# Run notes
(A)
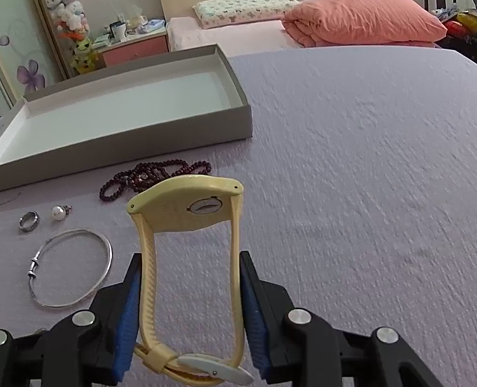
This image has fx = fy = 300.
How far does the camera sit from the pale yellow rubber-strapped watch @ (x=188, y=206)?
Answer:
4.5 inches
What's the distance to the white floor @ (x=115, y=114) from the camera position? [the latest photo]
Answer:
13.5 inches
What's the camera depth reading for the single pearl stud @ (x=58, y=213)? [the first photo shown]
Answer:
8.6 inches
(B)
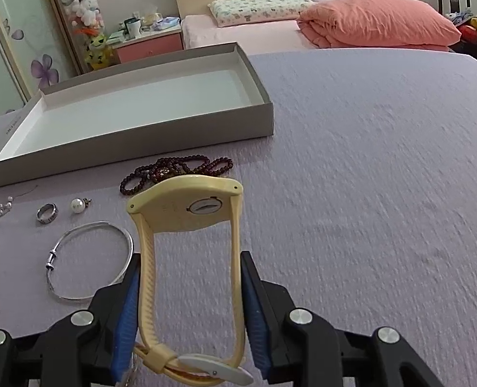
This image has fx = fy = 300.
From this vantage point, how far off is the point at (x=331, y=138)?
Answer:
10.6 inches
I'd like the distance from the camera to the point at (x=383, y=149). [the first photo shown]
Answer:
10.0 inches
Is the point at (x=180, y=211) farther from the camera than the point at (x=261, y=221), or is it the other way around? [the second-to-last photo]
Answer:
The point at (x=261, y=221)
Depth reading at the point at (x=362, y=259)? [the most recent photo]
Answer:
7.1 inches
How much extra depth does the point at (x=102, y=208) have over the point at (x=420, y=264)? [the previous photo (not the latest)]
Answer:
2.3 inches
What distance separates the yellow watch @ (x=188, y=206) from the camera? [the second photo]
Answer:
4.5 inches
